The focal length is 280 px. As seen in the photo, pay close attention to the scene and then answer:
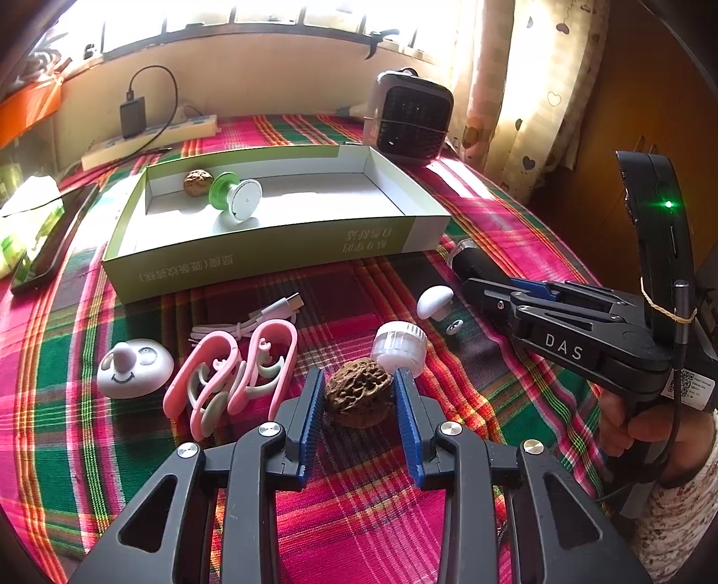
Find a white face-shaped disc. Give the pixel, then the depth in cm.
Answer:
[133, 366], 9.2 cm

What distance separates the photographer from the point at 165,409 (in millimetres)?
91

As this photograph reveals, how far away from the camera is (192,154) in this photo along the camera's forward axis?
10.94 inches

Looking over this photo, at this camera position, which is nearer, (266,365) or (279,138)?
(266,365)

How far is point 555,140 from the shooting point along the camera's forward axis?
0.63 m

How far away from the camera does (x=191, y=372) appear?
106 millimetres

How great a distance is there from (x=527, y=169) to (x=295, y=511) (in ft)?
3.38

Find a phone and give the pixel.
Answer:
[50,243]

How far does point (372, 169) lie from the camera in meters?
0.28

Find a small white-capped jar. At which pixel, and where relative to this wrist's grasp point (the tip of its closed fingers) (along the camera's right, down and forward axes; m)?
(400, 346), offset (0.019, -0.016, -0.005)

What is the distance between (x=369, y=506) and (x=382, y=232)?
0.16 m

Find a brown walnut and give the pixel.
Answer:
[358,398]

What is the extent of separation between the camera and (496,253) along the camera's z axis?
253 mm

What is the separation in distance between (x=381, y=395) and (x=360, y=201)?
0.648 ft

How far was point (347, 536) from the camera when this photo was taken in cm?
8.6

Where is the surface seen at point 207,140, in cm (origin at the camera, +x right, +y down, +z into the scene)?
(-23.1, -25.2, 32.2)

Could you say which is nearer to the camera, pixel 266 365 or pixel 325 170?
pixel 266 365

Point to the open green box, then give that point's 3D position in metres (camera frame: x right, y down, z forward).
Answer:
(269, 261), at (-0.054, -0.027, 0.161)

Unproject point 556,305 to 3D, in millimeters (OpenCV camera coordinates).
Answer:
(104, 0, 118)

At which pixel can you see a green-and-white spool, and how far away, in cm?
[236, 198], 18.0 cm

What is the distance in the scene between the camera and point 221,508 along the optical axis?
82mm

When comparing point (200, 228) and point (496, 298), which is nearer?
point (496, 298)

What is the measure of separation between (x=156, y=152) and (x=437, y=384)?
1.517 feet
